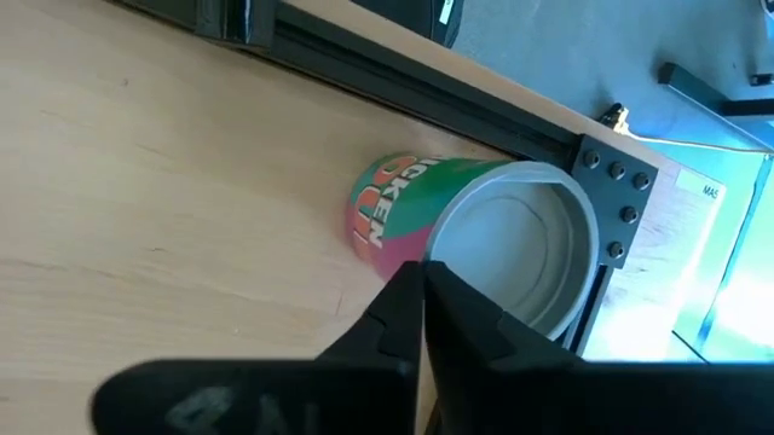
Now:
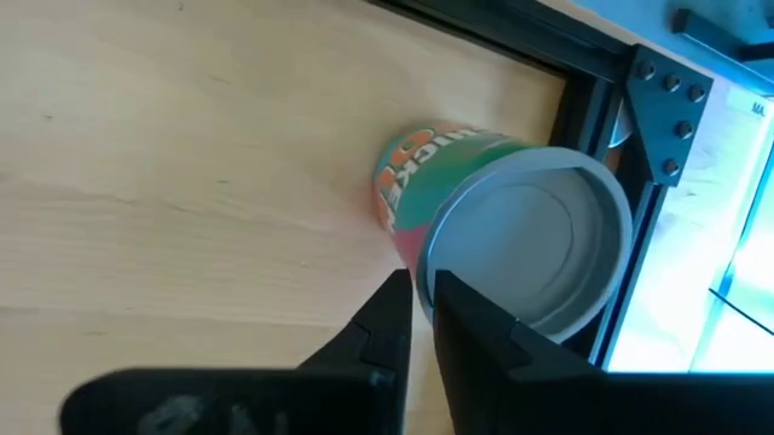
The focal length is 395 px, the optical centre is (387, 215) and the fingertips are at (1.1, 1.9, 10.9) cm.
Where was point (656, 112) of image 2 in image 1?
[602, 198]
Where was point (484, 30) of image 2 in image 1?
[430, 116]
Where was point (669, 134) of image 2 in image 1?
[615, 218]
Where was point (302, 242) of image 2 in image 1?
[237, 309]
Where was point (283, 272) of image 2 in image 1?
[214, 340]
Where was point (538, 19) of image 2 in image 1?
[484, 107]
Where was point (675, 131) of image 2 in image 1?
[621, 215]
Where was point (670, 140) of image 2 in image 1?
[616, 224]
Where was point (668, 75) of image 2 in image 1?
[613, 164]
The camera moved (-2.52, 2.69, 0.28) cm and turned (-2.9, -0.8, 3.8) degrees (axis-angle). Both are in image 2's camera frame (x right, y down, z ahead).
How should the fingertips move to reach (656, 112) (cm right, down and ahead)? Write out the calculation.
In image 1: (602, 198)
Lens distortion: small
Without the rotation = (602, 198) rotated by (2.9, 0.8, -3.8) degrees = (608, 163)
Disparity in y = 163 - 112 = 51 px
Pixels from centre = 163 - 215 = -52 px
Depth = (focal length * move down - pixels from centre * move ahead) / disparity = (395 * 2.69 - (-52) * 0.28) / 51 = (1062.55 - (-14.56)) / 51 = 1077.11 / 51 = 21.1 cm
Right of the camera ≈ 14.6 cm
Down from the camera ≈ -5.5 cm
Offset = (right, down, depth) - fingertips = (14.6, -5.5, 21.1) - (1.1, 1.9, 10.9) = (13.5, -7.4, 10.2) cm
If I closed now, would that point be between the fingertips? no
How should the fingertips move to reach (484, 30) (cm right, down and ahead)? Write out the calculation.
In image 1: (430, 116)
Lens distortion: small
Without the rotation = (430, 116) rotated by (2.9, 0.8, -3.8) degrees = (429, 91)
Disparity in y = 91 - 30 = 61 px
Pixels from centre = 91 - 215 = -124 px
Depth = (focal length * move down - pixels from centre * move ahead) / disparity = (395 * 2.69 - (-124) * 0.28) / 61 = (1062.55 - (-34.72)) / 61 = 1097.27 / 61 = 18.0 cm
Right of the camera = (x - centre x) * depth / focal length = (484 - 387) * 18.0 / 395 = 4.4 cm
Down from the camera = (y - centre y) * depth / focal length = (30 - 215) * 18.0 / 395 = -8.4 cm
Offset = (right, down, depth) - fingertips = (4.4, -8.4, 18.0) - (1.1, 1.9, 10.9) = (3.3, -10.3, 7.1) cm
If I closed now, would that point be between the fingertips? no
